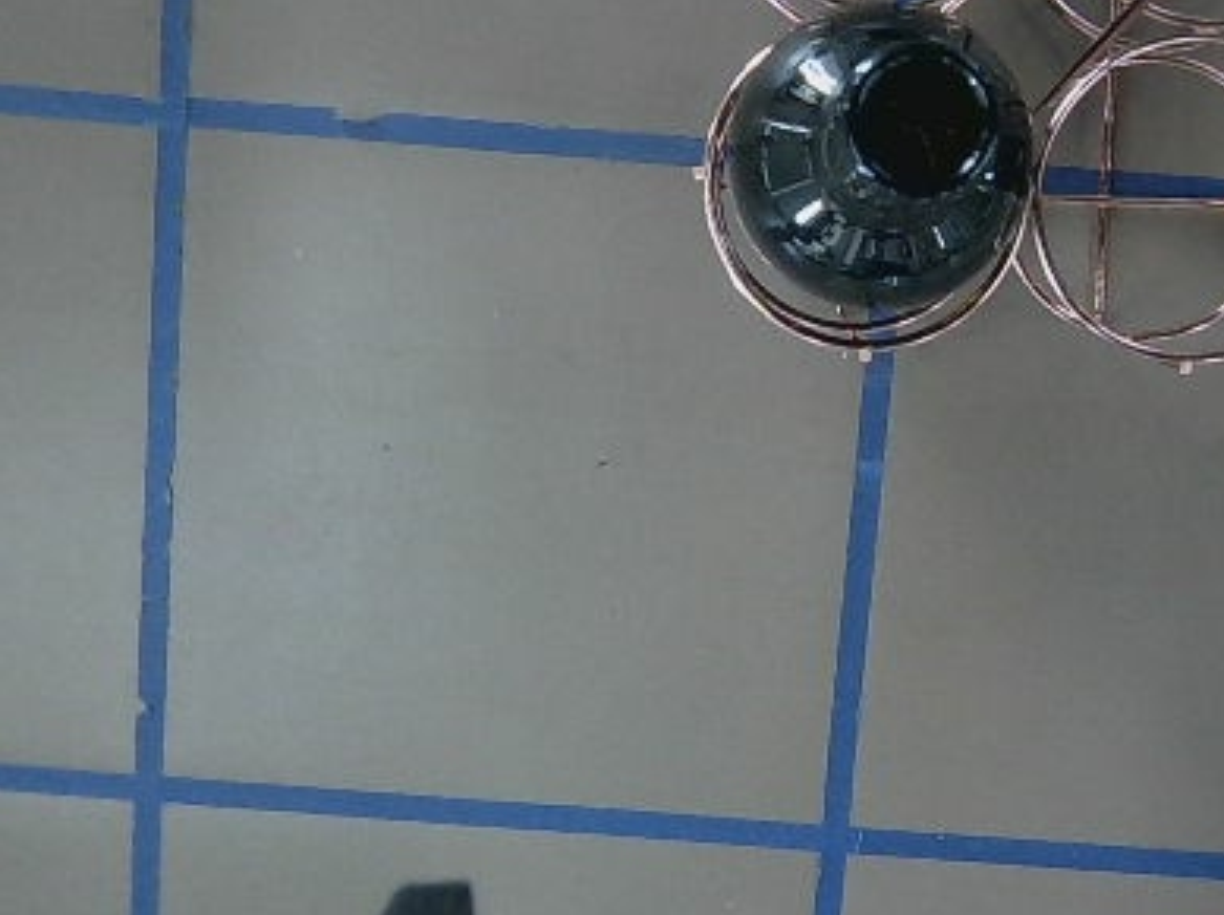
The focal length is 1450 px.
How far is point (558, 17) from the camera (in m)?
0.49
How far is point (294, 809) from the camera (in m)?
0.52
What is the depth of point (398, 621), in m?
0.51
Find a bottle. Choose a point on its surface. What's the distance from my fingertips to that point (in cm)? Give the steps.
Where the fingertips would meet: at (912, 905), depth ≈ 16.0 cm
Bottle: at (882, 133), depth ≈ 24.0 cm
Forward = object depth − fingertip depth = 24.0 − 16.0 = 8.0 cm
Right of the fingertips ≈ 0.0 cm
Down from the fingertips ≈ -9.7 cm
Straight-line distance = √(forward² + right² + down²) = √(8.0² + 0.0² + (-9.7)²) = 12.6 cm
